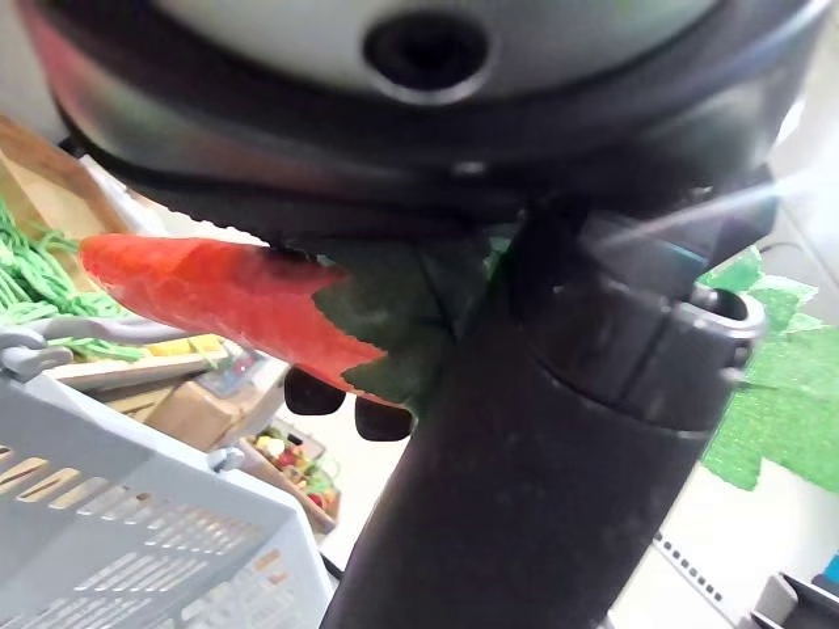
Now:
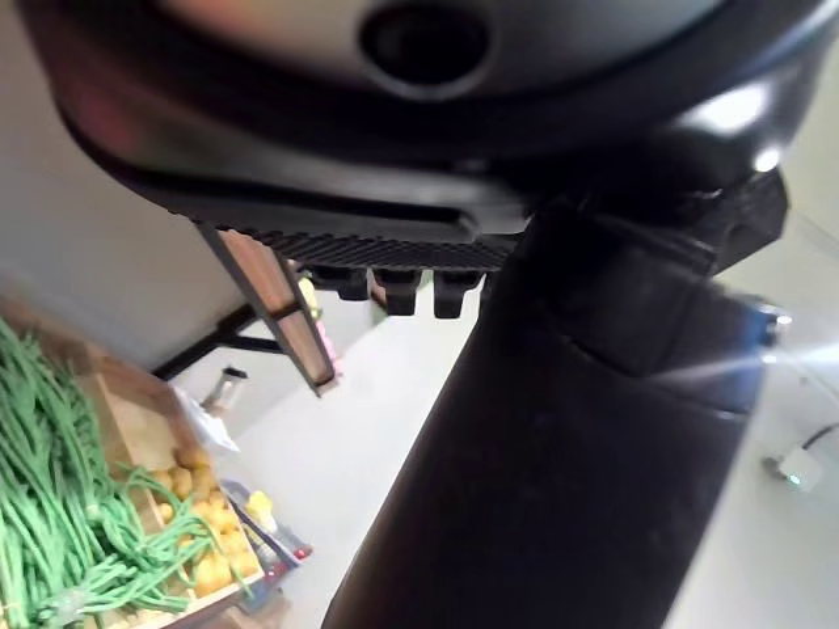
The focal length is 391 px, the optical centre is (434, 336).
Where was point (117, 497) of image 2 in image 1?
[34, 250]
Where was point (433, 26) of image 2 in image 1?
on the gripper
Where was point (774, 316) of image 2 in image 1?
moved
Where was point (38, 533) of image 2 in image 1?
out of view
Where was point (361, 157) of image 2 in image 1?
moved
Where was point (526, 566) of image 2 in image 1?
moved
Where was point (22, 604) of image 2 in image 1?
out of view
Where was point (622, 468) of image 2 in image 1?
moved
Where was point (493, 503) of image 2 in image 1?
moved
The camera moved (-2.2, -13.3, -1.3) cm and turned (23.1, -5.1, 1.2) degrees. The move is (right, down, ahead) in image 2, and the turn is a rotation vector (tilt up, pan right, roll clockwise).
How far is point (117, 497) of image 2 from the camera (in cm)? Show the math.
Same point in image 1: (34, 250)
Lens distortion: small
Corrected for the turn = (34, 250) rotated by (-23.1, 5.1, -1.2) degrees = (100, 418)
Shift in y = 418 - 497 = -79 px
Pixels from centre = 418 - 336 = 82 px
Depth = (focal length * move down - pixels from centre * move ahead) / shift = (391 * (-13.3) - 82 * (-1.3)) / (-79) = (-5200.3 - (-106.6)) / (-79) = -5093.7 / (-79) = 64.5 cm
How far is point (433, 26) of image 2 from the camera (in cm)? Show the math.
Same point in image 1: it moves with the camera, so can't triangulate
Estimated depth ~ 3.9 cm
